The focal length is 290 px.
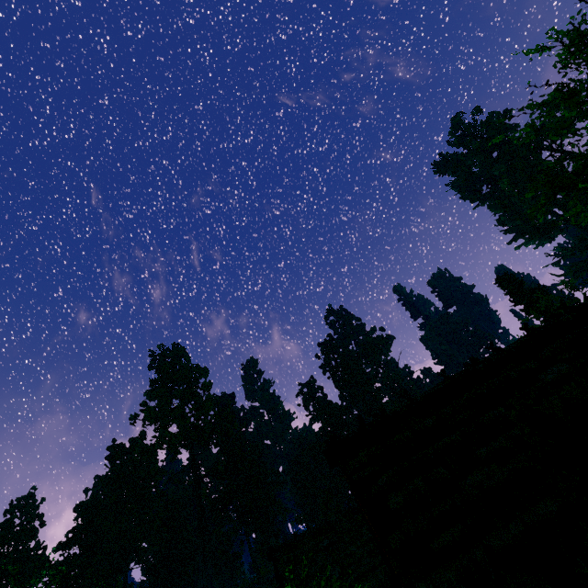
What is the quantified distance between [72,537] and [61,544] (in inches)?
59.0

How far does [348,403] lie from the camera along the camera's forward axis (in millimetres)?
75688

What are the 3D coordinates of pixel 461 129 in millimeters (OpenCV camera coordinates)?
(42916, -42211, 75250)

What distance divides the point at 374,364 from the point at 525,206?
47.0 meters

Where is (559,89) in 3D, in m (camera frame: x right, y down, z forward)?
(11.29, -8.71, 12.52)

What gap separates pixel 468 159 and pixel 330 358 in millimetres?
58128

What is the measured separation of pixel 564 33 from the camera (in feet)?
36.1

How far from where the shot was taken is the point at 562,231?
220 feet

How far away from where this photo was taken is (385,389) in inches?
3039

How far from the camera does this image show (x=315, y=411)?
2662 inches

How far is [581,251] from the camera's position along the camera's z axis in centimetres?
6725

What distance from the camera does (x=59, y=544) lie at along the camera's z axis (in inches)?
1678

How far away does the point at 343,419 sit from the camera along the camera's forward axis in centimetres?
6556

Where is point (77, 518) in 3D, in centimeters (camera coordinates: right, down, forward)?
(-3192, 3314, 4338)

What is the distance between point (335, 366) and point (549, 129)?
62.7 meters

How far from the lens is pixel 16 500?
48969 millimetres
